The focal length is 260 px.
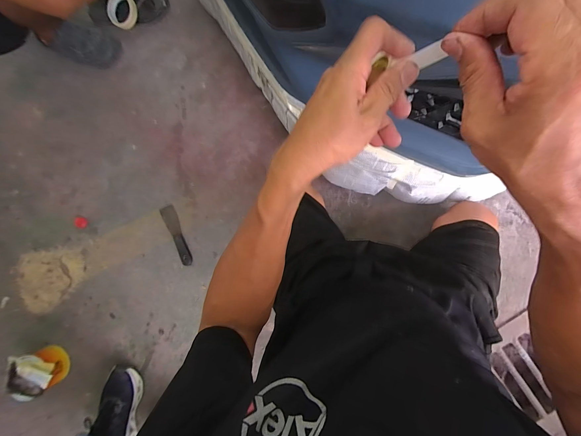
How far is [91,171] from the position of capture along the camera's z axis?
975mm

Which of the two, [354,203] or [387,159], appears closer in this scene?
[387,159]

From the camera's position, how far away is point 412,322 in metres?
0.33

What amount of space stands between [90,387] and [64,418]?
179mm

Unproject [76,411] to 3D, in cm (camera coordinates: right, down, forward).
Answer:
(-77.8, 70.2, 95.3)

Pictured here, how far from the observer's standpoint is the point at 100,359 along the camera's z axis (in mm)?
932

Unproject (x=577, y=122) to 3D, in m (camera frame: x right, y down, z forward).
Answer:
(0.156, -0.052, 0.143)

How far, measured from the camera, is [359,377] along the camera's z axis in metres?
0.25

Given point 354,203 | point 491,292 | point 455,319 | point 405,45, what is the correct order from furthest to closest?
point 354,203 > point 491,292 > point 455,319 > point 405,45

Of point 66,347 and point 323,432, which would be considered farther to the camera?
point 66,347

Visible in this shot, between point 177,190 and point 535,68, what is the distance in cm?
86.5

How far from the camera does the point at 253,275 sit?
0.29m

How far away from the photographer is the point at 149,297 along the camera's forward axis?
89.4 cm

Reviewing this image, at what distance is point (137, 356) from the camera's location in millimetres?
906

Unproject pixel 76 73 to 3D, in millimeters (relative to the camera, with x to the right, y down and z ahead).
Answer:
(-665, -447, 814)

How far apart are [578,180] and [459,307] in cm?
38.1

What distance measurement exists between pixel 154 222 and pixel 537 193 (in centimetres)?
96.0

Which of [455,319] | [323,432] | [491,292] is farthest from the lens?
[491,292]

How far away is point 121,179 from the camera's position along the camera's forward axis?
887 millimetres

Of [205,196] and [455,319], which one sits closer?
[455,319]

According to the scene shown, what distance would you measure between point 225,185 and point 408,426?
764 millimetres

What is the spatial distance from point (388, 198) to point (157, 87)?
0.83 m

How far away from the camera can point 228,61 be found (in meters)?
0.85
